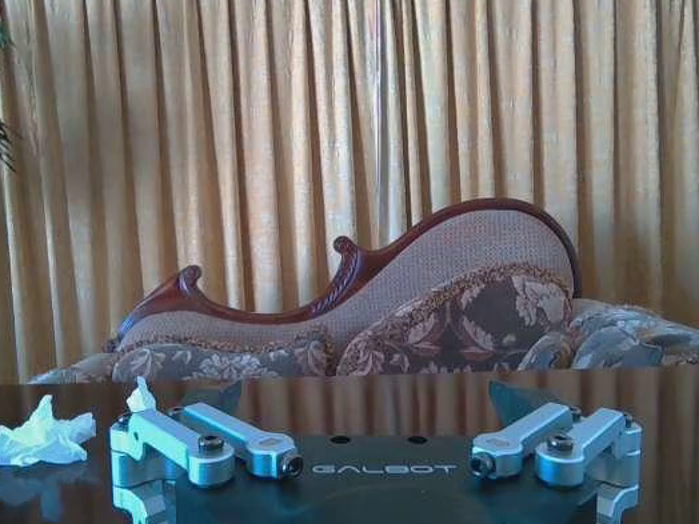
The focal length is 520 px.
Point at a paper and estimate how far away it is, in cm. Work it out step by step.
Location: (38, 435)
Edge pixels: (38, 404), (38, 463)
Apparent size = 463 - 404 = 59 px
Actual size ≈ 4.9 cm
Depth = focal length * actual size / apparent size = 520 * 4.9 / 59 = 43.2 cm
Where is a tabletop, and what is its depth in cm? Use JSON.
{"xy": [667, 480], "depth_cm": 37.6}
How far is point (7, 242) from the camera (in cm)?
247.6
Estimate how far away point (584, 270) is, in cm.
233.1
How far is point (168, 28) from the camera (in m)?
2.362
